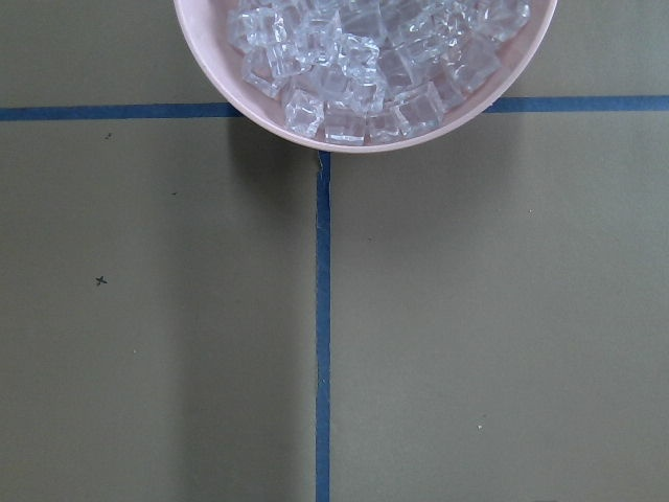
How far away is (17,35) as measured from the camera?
14.26 inches

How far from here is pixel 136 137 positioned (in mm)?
358

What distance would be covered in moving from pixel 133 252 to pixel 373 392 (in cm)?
20.6

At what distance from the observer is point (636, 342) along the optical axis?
13.38 inches

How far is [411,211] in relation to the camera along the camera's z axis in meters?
0.347

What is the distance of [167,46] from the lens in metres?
0.356

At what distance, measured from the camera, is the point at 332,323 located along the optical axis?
0.352 m

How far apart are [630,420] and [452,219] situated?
0.626 ft

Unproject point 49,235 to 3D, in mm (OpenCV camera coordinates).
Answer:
(-216, -10, 364)

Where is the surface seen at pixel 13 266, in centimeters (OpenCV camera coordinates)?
(-24.5, 1.3, 36.7)

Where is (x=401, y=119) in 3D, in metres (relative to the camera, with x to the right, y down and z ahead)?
(0.040, -0.078, 0.289)

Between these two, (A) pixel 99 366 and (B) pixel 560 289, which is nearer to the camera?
(B) pixel 560 289

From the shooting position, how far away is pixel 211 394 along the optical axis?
0.359m

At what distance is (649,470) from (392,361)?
0.197 metres

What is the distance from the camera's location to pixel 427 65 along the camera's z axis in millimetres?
284

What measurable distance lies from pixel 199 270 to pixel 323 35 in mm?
185

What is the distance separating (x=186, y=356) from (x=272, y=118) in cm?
18.9

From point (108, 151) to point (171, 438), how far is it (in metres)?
0.220

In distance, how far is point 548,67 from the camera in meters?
0.338
